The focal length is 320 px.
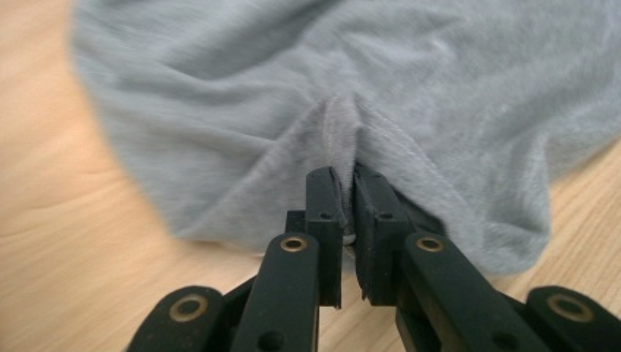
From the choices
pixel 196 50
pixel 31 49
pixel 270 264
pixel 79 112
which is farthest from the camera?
pixel 31 49

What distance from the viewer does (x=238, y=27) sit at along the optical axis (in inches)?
6.65

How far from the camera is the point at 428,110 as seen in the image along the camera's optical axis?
0.534 feet

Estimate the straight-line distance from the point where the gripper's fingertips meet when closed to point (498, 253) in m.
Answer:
0.06

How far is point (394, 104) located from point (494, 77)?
0.187ft

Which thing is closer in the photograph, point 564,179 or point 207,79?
point 564,179

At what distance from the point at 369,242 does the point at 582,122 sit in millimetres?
137

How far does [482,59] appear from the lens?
17.3cm

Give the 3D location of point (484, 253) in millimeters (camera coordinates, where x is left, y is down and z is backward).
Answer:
(-62, 28, -113)

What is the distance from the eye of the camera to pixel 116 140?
0.17 metres

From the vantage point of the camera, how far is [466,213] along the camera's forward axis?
0.11 metres

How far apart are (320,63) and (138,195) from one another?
119 millimetres

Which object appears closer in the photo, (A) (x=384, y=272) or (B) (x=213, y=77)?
(A) (x=384, y=272)

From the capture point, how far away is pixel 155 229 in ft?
0.50

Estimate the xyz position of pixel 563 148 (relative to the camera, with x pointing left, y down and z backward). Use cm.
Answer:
(-11.3, -1.2, -14.2)

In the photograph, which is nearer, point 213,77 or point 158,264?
point 158,264

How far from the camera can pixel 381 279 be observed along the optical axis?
3.15 inches

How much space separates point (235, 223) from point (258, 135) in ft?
0.16

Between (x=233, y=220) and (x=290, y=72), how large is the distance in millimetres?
93

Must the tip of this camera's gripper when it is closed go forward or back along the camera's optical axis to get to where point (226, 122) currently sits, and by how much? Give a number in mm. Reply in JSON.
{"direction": "forward", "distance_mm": 43}

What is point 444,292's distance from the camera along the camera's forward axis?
57 mm

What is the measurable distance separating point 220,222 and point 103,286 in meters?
0.07

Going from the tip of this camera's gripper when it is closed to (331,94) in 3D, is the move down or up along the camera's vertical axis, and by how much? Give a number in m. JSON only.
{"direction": "up", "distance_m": 0.049}

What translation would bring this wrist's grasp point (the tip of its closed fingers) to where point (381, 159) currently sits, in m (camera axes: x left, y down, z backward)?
(-0.018, -0.014, -0.012)

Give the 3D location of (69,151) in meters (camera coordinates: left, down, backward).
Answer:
(0.136, -0.014, -0.178)

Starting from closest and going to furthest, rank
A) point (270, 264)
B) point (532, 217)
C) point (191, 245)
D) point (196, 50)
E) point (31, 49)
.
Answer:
1. point (270, 264)
2. point (532, 217)
3. point (191, 245)
4. point (196, 50)
5. point (31, 49)

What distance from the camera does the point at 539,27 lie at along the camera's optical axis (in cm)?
17.8
